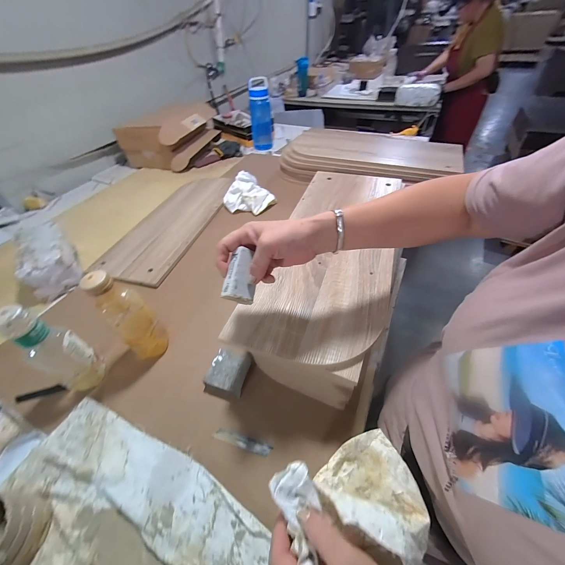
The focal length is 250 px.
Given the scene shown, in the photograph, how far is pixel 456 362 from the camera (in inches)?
9.44

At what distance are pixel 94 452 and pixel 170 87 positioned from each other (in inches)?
69.66

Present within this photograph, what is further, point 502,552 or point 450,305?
point 450,305

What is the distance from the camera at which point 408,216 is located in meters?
0.313

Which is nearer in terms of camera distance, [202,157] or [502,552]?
[502,552]

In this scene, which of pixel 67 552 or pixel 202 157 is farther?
pixel 202 157

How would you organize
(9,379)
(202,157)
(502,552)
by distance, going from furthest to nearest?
1. (202,157)
2. (9,379)
3. (502,552)

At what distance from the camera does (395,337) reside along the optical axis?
717 millimetres

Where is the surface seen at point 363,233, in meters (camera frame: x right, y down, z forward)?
(0.104, -0.063, 0.324)

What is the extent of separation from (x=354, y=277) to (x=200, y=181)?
0.888m

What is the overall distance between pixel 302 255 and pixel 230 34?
6.902 ft

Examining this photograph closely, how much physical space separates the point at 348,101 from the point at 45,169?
6.914ft

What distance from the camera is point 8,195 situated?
94.7 cm

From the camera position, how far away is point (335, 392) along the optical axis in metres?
0.390

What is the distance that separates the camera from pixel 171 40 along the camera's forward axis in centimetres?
133.1

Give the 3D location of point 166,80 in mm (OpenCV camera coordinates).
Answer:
(-644, -1116, 1398)

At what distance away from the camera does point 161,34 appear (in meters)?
1.280

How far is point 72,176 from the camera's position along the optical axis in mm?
1131

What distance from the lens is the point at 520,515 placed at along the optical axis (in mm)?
159

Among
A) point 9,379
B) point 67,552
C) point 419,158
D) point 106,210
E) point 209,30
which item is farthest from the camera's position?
point 209,30

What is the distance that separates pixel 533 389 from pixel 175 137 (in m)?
1.282

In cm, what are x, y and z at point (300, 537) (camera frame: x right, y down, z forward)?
(1.6, 23.1, 22.8)

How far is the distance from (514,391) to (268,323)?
11.12 inches
